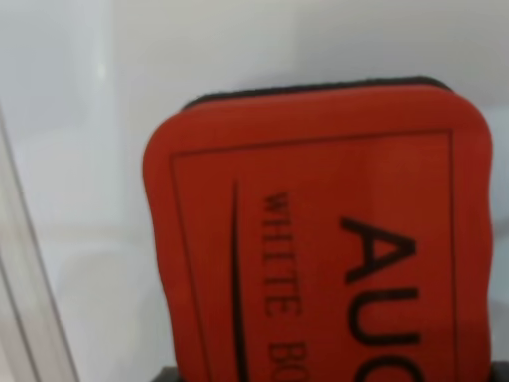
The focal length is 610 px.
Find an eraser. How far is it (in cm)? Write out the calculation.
Pixel: (329, 270)
Endpoints: (164, 285), (487, 282)
Span in pixels = sqrt((487 - 164)**2 + (285 - 282)**2) = 323 px
True span ~ 5.4 cm
Distance = focal length * true span / span in pixels = 610 * 5.4 / 323 = 10.2 cm
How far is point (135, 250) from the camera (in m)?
0.17
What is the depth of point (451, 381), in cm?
10.8
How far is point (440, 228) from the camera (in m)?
0.10
